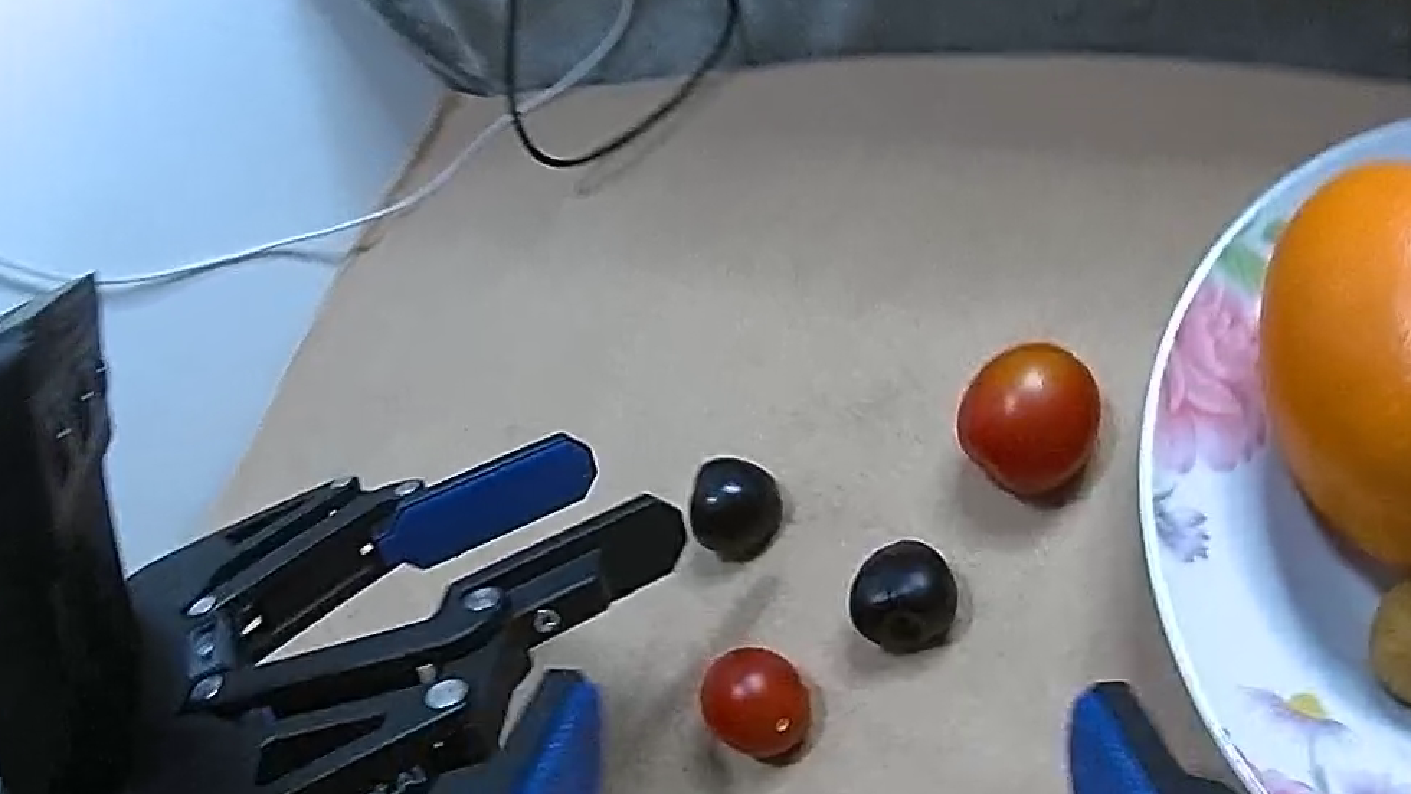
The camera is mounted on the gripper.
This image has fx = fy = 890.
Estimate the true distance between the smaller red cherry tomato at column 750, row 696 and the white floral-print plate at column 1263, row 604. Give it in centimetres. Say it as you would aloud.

Eleven centimetres.

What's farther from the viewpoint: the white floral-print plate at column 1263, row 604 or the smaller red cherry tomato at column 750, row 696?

The smaller red cherry tomato.

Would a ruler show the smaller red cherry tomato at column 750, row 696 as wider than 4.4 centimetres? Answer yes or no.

No.

